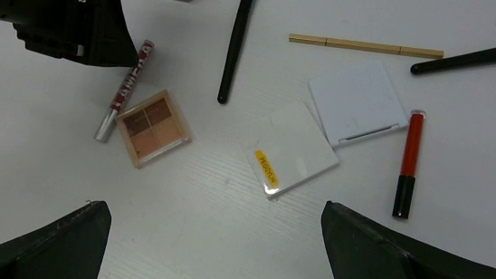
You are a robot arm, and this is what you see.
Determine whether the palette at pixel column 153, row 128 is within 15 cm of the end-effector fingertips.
No.
